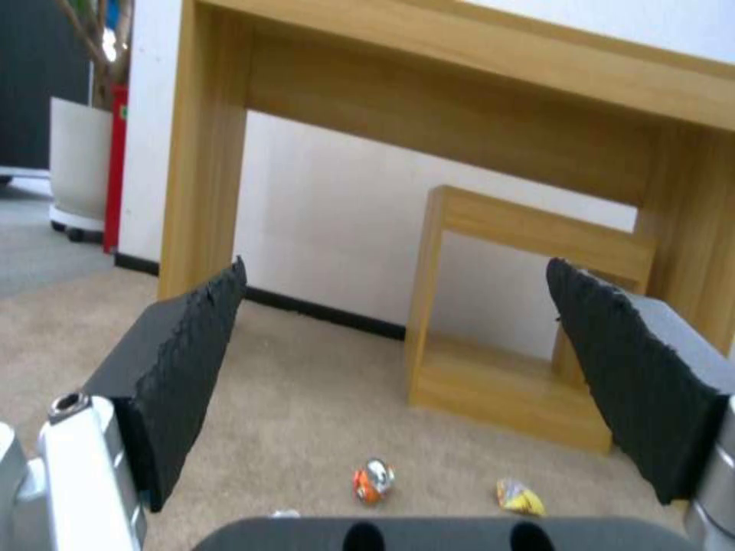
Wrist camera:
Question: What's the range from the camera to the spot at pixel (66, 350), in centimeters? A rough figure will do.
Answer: 93cm

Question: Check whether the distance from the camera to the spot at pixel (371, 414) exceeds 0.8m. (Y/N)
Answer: Y

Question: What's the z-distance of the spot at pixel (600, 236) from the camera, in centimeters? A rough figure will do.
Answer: 101cm

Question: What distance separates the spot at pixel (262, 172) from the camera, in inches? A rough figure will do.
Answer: 60in

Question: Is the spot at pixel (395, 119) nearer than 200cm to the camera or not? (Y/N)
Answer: Y

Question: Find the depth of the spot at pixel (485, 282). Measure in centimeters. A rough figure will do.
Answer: 154cm

